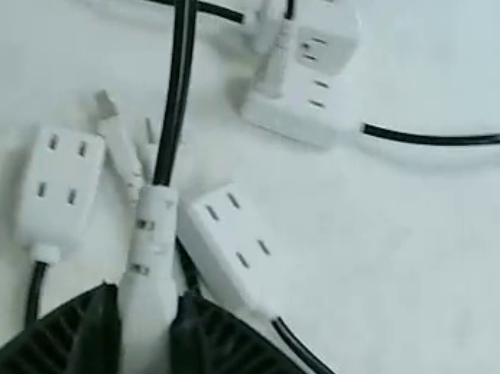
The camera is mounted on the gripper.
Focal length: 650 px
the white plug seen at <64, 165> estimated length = 2.2 inches
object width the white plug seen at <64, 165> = 1.1 inches
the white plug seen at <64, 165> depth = 10.4 inches
